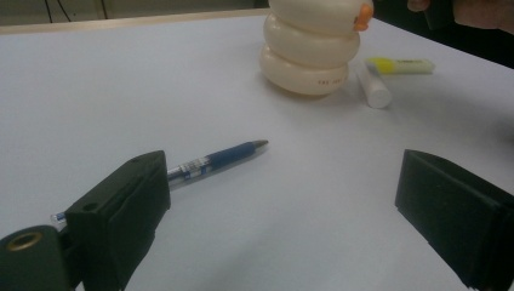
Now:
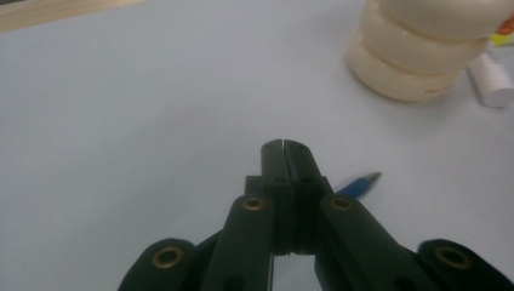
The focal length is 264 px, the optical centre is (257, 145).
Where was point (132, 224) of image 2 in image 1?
[26, 170]
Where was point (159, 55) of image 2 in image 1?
[98, 62]
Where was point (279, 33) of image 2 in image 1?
[208, 55]
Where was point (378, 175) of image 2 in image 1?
[266, 142]
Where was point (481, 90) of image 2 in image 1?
[367, 94]
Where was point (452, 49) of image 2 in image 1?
[322, 49]
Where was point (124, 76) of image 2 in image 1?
[60, 73]
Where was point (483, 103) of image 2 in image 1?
[369, 105]
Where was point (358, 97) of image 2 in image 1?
[264, 97]
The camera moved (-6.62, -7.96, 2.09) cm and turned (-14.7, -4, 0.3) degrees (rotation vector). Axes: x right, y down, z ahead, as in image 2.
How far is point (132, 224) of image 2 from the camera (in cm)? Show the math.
Match in image 1: (26, 170)
Lens distortion: small
With the camera's turn undone = (26, 170) rotated by (14.7, 4, -0.3) degrees = (55, 103)
Parallax in y = 103 - 224 = -121 px
Pixels from centre = 103 - 145 = -42 px
Depth = (focal length × move down - pixels from centre × move ahead) / parallax = (264 × (-7.96) - (-42) × 2.09) / (-121) = (-2101.44 - (-87.78)) / (-121) = -2013.66 / (-121) = 16.6 cm
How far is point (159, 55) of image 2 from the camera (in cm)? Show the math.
Match in image 1: (98, 62)
Lens distortion: small
With the camera's turn undone = (98, 62) rotated by (14.7, 4, -0.3) degrees = (104, -14)
Parallax in y = -14 - 55 = -69 px
Pixels from centre = -14 - 145 = -159 px
Depth = (focal length × move down - pixels from centre × move ahead) / parallax = (264 × (-7.96) - (-159) × 2.09) / (-69) = (-2101.44 - (-332.31)) / (-69) = -1769.13 / (-69) = 25.6 cm
